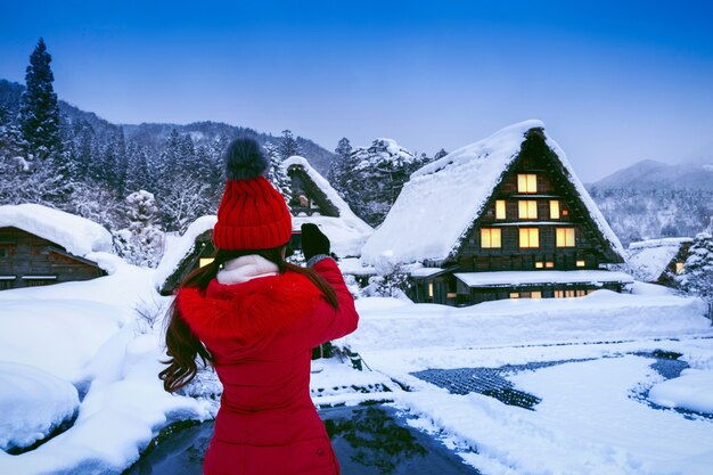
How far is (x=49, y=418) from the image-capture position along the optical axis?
190 inches

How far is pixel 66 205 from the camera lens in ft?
103

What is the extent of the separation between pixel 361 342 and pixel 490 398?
24.7 feet

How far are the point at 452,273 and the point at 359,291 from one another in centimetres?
451

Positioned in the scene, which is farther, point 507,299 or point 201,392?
point 507,299

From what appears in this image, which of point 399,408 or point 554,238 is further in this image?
point 554,238

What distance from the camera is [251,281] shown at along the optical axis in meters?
1.72

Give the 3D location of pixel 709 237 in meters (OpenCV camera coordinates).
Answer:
(22.12, 0.00, 28.31)

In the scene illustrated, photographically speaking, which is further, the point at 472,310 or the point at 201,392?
the point at 472,310

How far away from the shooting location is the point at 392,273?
71.7 feet

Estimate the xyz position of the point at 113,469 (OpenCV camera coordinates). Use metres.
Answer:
(-2.62, 2.50, 4.86)

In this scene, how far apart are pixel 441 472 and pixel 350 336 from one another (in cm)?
935

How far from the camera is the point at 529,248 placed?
20875mm

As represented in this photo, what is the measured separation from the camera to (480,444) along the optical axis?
5.41m

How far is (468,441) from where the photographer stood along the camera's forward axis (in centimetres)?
561

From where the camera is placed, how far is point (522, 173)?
21.1 m

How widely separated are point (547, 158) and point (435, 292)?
8065 millimetres

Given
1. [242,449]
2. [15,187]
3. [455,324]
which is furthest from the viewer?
[15,187]

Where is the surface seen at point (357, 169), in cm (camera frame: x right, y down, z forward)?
(5, -580, 3831)

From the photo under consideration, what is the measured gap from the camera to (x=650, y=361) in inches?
434

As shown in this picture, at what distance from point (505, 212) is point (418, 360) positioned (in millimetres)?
11312

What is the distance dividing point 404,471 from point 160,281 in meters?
15.4

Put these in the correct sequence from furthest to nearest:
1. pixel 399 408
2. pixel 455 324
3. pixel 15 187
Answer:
pixel 15 187 > pixel 455 324 > pixel 399 408
